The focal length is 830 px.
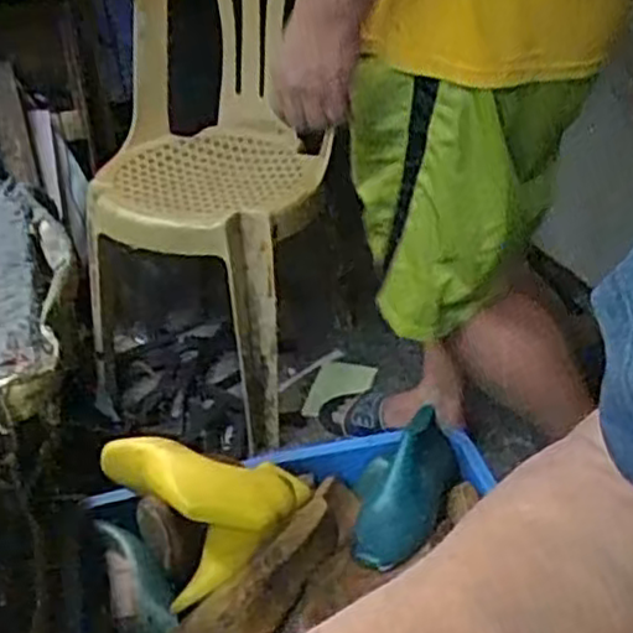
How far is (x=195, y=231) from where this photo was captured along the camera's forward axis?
4.111 ft

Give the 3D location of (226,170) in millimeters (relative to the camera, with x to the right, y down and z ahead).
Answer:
(-163, -263, 1520)

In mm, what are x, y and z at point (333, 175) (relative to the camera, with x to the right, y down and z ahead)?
(29, -233, 1393)

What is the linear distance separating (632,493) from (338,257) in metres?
1.210

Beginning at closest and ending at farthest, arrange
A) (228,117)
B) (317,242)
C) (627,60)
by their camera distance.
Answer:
(627,60), (317,242), (228,117)

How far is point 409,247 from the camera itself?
998 mm

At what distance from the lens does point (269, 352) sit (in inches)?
55.92

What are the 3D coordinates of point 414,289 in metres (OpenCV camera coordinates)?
(0.119, -0.033, 1.015)

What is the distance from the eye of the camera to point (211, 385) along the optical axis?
159.8cm

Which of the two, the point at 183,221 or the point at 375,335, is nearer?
the point at 183,221

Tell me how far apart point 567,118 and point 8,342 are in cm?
67.2

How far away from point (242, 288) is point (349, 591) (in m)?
0.590

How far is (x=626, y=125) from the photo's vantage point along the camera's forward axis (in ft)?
3.832

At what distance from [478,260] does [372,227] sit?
15.9 cm

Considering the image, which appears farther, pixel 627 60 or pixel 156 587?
pixel 627 60

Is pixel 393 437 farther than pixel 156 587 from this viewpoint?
Yes

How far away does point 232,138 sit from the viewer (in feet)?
5.110

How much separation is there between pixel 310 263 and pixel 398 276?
0.438 metres

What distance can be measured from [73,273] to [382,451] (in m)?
0.585

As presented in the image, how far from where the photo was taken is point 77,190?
5.697ft

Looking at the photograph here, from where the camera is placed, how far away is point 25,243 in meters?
0.592

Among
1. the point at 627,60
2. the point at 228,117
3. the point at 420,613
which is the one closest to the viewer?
the point at 420,613

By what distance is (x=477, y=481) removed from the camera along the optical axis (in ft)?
3.393
